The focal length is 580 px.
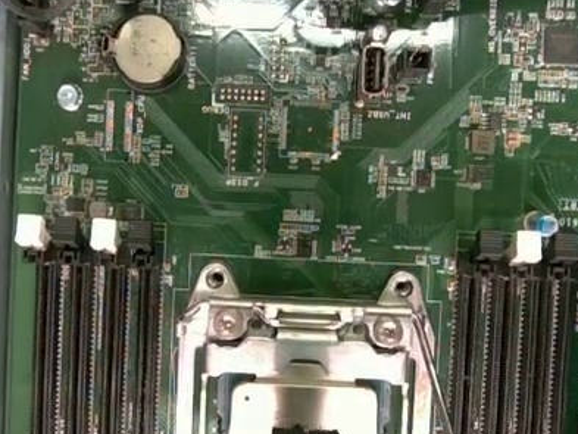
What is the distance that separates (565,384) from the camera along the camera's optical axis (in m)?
0.170

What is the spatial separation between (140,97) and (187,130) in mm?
17

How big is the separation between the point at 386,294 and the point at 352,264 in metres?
0.013

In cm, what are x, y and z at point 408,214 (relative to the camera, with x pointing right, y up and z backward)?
(3.5, 0.1, -17.4)

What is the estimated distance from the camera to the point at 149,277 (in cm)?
17.1

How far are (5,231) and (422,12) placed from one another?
0.141 meters

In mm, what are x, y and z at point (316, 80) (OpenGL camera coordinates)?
(8, 41, -174)

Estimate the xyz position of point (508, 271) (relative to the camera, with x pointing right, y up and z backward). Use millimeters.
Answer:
(63, -16, -168)

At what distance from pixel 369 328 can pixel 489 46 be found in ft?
0.298

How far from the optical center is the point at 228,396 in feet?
0.551

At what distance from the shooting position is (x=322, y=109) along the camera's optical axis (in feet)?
0.572

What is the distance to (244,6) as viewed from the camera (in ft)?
0.571

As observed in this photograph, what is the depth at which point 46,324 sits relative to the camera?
0.558 feet

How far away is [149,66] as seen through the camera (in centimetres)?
16.7

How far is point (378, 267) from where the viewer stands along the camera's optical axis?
6.86 inches

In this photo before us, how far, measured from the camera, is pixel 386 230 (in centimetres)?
17.4

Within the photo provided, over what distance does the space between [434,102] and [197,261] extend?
85mm

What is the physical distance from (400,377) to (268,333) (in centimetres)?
4.0
